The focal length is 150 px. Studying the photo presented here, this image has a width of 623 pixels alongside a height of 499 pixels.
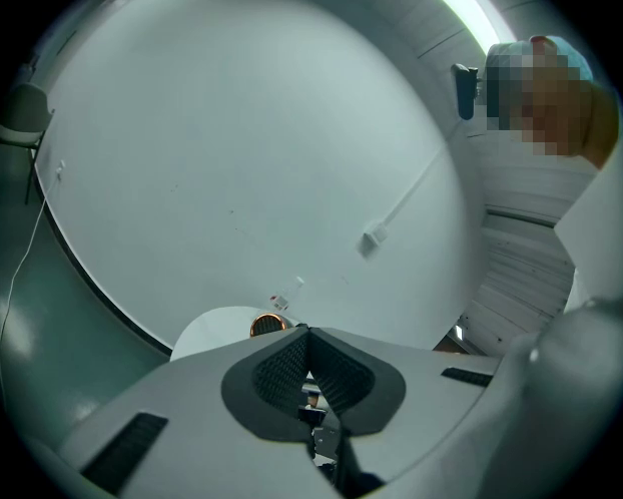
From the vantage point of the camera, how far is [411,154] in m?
0.643

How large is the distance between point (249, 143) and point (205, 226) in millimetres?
358

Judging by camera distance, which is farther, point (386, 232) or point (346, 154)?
point (386, 232)

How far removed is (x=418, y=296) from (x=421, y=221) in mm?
555

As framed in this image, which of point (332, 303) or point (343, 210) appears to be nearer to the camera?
point (343, 210)

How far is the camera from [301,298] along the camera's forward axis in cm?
69.8

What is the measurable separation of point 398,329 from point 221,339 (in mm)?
1186

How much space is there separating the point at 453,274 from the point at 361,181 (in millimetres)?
1225

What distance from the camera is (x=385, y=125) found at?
1.875 feet

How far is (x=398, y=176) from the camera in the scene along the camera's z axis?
2.160 feet

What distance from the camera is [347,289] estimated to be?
0.751 meters

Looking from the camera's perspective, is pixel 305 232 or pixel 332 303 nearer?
pixel 305 232

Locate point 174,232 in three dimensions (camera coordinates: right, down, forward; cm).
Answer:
(-54.9, -6.8, 48.7)

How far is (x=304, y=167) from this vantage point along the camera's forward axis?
55.2 centimetres

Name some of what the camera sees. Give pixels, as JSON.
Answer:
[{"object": "hair dryer", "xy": [266, 324]}]

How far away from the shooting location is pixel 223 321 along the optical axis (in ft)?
1.289

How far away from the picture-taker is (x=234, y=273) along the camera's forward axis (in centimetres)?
59.1

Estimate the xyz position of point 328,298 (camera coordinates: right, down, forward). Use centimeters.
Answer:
(8.3, 24.5, 73.6)
